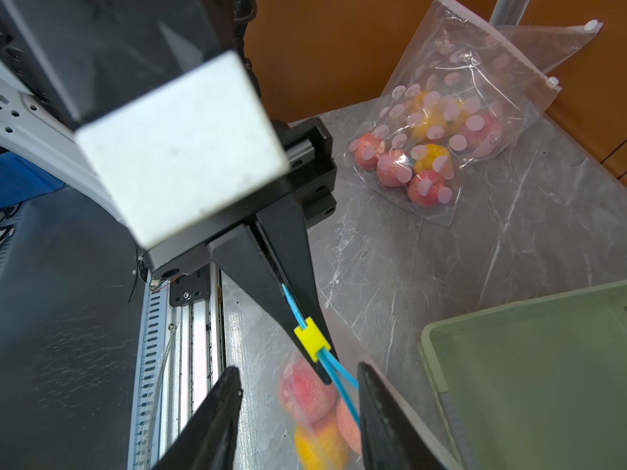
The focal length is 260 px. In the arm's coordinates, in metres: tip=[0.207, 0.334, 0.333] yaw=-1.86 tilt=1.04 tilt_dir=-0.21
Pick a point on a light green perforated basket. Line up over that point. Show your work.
Light green perforated basket: at (555, 374)
Spot straight below the gripper: (329, 402)
Offset right in the picture ≈ 0.290 m
Offset up in the picture ≈ 0.030 m
Picture right, in the arm's axes = (cos(yaw), sin(yaw)) = (cos(-1.86), sin(-1.86)) = (-0.285, -0.958)
Picture up, in the arm's axes = (-sin(yaw), cos(yaw)) = (0.958, -0.285)
Move = offset right * picture right + offset up * picture up = 0.290 * (-0.285, -0.958) + 0.030 * (0.958, -0.285) = (-0.054, -0.286) m
Target = tip + move = (0.207, 0.334) + (-0.054, -0.286) = (0.153, 0.048) m
Length of the move = sqrt((-0.054)^2 + (-0.286)^2) = 0.291 m
Lined up already (within 0.02 m)? 0.291 >= 0.02, so no
